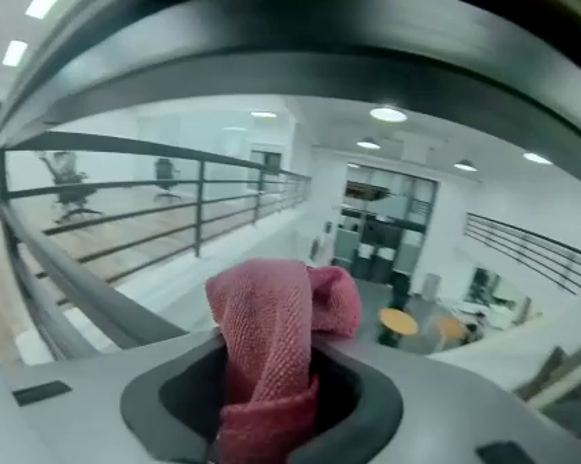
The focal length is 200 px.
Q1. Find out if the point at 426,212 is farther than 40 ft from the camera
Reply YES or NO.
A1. NO

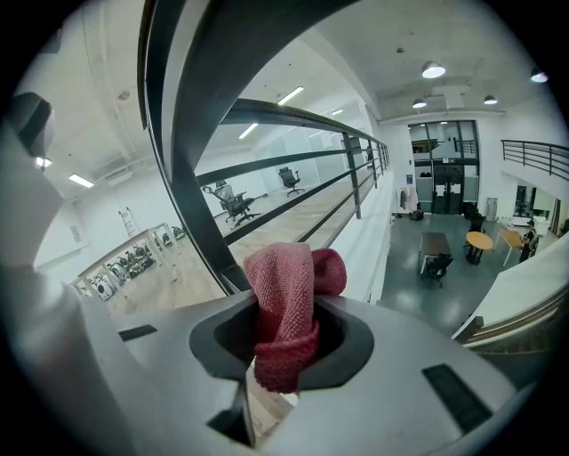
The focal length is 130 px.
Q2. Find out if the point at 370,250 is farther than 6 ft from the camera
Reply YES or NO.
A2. NO

